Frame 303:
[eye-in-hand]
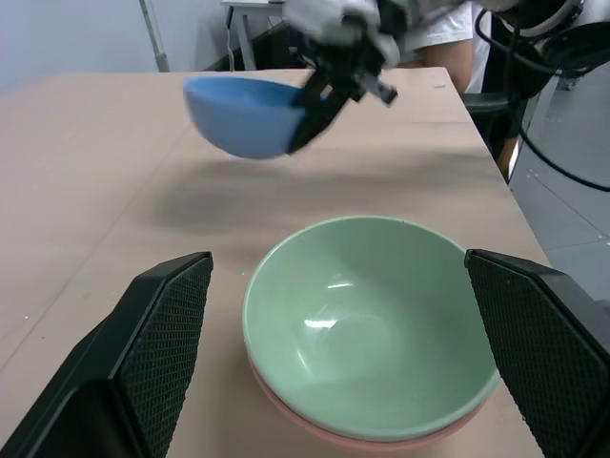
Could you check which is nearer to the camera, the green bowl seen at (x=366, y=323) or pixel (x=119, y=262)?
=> The green bowl seen at (x=366, y=323)
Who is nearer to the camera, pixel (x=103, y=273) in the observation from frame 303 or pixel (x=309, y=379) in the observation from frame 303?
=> Pixel (x=309, y=379) in the observation from frame 303
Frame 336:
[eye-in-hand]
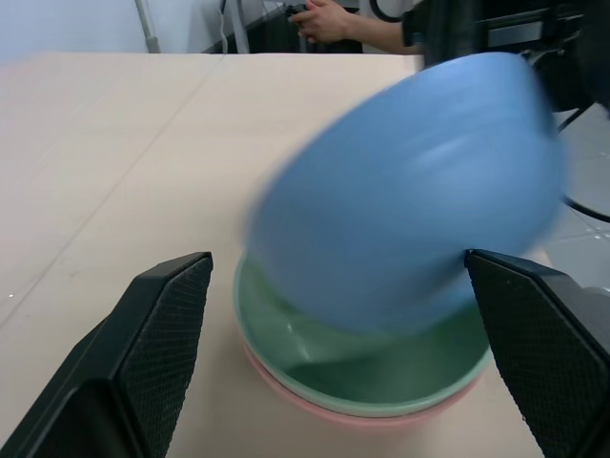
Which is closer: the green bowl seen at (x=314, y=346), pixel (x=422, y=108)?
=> Pixel (x=422, y=108)
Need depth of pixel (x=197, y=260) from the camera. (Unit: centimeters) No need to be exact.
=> Roughly 9 cm
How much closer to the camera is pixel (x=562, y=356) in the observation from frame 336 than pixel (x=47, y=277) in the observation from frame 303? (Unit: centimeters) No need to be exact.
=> 27 cm
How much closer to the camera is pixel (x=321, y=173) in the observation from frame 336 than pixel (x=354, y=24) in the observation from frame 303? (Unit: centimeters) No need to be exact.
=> 18 cm
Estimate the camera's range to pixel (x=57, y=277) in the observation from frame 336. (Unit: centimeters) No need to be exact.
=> Roughly 30 cm
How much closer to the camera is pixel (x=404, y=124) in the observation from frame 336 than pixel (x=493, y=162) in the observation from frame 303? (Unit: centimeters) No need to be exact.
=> 34 cm
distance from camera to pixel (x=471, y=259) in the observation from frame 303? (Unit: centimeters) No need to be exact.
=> Roughly 10 cm
